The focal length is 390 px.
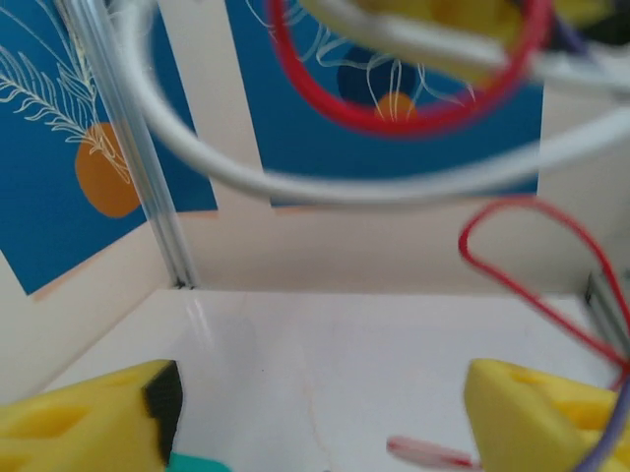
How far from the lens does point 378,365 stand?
47.0cm

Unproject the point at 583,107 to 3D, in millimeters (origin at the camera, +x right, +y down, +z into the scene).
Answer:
(334, -159, 477)

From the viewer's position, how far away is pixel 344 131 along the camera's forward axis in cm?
58.4

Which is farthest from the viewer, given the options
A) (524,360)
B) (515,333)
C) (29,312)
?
(29,312)

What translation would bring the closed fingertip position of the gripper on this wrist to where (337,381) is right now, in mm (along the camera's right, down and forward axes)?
(24, 138, 365)

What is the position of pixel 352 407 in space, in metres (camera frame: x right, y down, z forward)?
(0.041, 0.187, 0.419)

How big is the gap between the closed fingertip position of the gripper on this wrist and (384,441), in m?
0.336

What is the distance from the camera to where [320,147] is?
607 mm

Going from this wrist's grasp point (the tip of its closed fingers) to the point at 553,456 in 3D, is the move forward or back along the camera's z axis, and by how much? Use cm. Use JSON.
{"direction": "back", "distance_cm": 3.3}

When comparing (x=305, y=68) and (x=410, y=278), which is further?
(x=410, y=278)

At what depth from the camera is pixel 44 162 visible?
0.551 m

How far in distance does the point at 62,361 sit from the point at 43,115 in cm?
36.0

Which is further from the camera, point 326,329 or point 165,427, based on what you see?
point 326,329

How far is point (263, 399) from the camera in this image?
0.451 meters

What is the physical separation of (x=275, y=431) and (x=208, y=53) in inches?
21.29

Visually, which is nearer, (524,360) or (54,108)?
(524,360)

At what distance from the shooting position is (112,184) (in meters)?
0.661

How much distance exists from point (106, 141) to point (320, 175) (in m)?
0.369

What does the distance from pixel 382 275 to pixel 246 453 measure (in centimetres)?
37.0

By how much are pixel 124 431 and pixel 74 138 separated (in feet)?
2.141

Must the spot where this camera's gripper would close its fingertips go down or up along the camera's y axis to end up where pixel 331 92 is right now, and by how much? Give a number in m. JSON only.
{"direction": "up", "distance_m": 0.244}

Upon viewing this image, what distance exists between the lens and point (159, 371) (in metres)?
0.085

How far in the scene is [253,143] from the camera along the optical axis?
0.640 meters

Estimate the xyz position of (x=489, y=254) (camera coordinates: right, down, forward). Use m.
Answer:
(0.270, 0.029, 0.597)

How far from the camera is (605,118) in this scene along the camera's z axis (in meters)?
0.475

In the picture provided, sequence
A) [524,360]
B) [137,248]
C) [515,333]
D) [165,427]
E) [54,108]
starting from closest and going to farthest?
[165,427]
[524,360]
[515,333]
[54,108]
[137,248]

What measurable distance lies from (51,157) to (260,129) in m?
0.309
